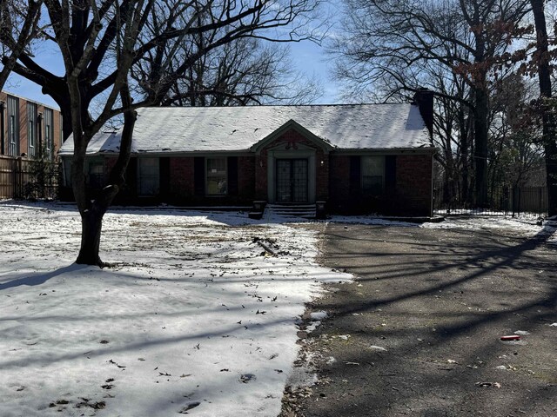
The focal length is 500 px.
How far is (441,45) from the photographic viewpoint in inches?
1258

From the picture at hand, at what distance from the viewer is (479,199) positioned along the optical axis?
31.6 m

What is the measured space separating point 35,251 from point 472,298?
7471mm

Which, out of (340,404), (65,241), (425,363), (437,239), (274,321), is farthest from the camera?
(437,239)

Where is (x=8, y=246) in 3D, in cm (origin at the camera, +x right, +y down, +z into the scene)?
(-533, 75, 987)

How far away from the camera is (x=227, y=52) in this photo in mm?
41094

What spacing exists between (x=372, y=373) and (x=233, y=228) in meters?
11.9

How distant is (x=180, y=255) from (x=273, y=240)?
10.9ft

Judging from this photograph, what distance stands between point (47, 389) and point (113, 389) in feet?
1.40

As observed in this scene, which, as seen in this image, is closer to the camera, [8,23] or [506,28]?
[8,23]

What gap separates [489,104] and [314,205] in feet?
76.6

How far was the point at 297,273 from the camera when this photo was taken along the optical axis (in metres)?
8.38

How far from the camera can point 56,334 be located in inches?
174

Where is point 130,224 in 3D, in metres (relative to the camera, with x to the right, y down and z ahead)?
(-4.78, 0.52, 16.20)

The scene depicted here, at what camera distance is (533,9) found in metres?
19.3

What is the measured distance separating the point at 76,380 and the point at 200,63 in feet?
124

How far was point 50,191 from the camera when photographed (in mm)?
28078

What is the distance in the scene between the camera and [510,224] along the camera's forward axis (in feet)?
67.5

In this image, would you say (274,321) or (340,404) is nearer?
(340,404)

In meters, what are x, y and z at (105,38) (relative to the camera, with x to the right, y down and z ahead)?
(-8.19, -8.06, 23.69)

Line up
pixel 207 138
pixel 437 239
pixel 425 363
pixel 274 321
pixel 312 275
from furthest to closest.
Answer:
1. pixel 207 138
2. pixel 437 239
3. pixel 312 275
4. pixel 274 321
5. pixel 425 363

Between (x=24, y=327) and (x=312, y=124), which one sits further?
(x=312, y=124)

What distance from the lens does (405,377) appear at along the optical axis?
4.10m
